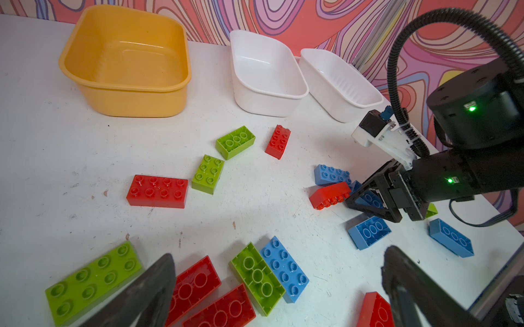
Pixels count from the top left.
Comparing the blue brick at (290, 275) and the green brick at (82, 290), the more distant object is the blue brick.
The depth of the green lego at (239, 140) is 32.0cm.
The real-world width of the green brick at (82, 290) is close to 3.4cm.
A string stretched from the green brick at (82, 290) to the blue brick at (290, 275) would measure 20.3cm.
